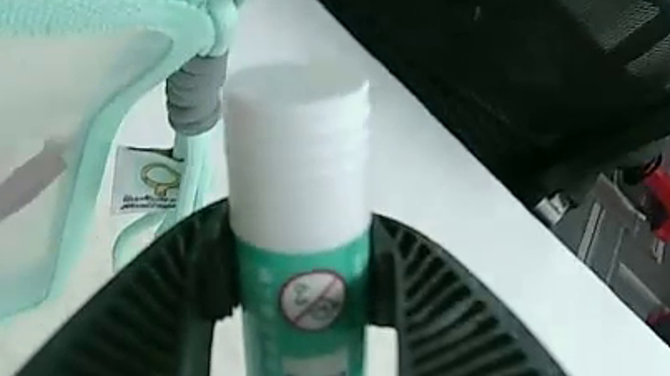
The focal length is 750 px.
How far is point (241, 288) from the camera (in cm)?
12.4
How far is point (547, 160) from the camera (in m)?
0.71
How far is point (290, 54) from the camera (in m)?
0.54
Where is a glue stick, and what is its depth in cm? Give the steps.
Position in the image: (300, 290)
Opposite edges: (243, 303), (364, 300)
Apparent span = sqrt((364 - 243)^2 + (303 - 300)^2) = 121 px
Real span ≈ 2.0 cm
Distance from the camera = focal length * real span / apparent span = 750 * 2.0 / 121 = 12.4 cm
